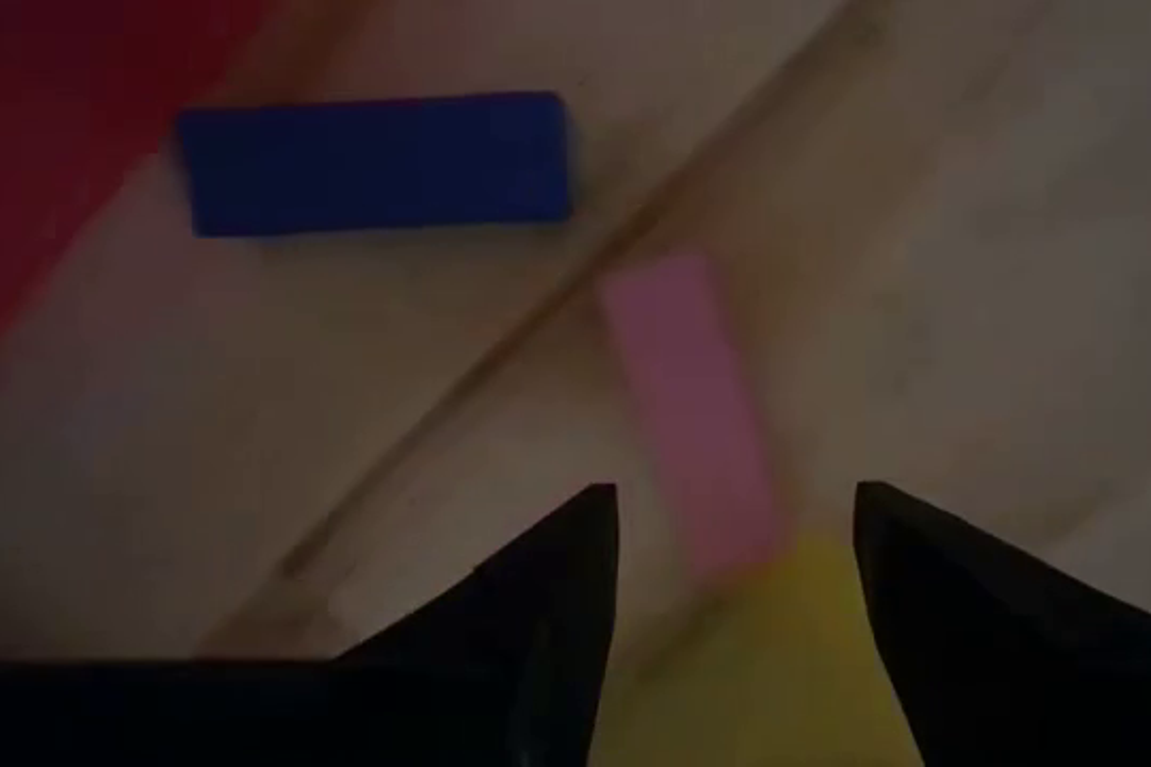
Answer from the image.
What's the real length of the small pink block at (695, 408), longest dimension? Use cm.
close to 8.0 cm
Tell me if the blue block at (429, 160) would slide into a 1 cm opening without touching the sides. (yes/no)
no
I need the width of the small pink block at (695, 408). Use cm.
roughly 2.6 cm
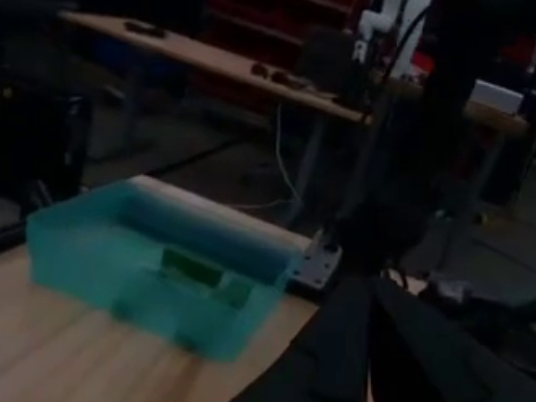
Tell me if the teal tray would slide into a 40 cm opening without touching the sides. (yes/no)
yes
